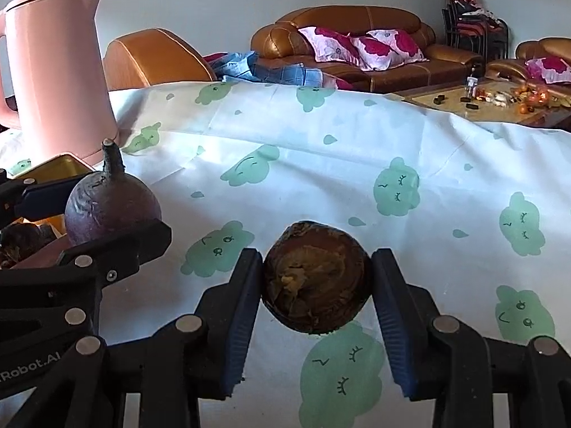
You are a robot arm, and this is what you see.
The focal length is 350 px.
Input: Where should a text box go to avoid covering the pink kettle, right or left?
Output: right
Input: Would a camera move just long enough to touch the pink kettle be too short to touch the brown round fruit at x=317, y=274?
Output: no
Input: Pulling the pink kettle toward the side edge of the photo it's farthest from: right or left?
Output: right
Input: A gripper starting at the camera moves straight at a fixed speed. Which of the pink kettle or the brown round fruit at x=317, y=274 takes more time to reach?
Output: the pink kettle
